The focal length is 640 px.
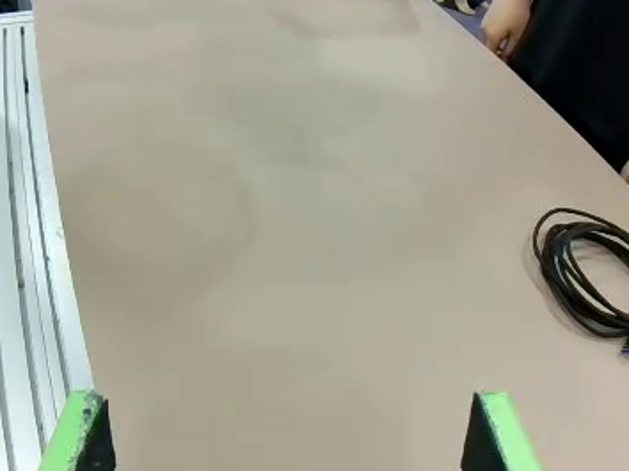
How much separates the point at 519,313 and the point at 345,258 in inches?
5.89

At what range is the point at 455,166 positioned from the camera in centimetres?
63.3

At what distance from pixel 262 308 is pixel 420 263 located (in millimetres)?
143

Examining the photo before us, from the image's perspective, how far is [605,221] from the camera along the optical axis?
1.931 feet

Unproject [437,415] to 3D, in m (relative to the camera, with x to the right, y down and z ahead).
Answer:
(0.085, 0.121, 0.418)

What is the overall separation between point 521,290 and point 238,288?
23.7 cm

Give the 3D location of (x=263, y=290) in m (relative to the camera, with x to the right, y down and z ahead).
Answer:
(-0.037, 0.040, 0.470)

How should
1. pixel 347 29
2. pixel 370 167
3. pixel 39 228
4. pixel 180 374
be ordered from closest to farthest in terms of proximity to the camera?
pixel 180 374, pixel 370 167, pixel 39 228, pixel 347 29

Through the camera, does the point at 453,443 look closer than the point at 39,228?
Yes

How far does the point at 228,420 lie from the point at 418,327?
0.533 feet

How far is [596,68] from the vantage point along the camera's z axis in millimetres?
838

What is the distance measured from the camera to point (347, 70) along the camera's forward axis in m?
0.73

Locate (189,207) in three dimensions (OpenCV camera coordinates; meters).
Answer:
(-0.102, -0.023, 0.518)

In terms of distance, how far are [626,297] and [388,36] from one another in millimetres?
464

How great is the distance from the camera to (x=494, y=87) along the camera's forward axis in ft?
2.57

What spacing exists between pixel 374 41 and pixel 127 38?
31.3 centimetres

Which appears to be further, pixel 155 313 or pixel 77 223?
pixel 77 223

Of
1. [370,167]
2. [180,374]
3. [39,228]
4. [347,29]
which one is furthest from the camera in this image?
[347,29]

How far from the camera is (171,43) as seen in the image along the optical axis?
70.9cm

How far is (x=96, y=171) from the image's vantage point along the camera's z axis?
52.9cm

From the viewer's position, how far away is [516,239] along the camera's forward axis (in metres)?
0.57

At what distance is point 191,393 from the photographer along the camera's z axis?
0.40 m
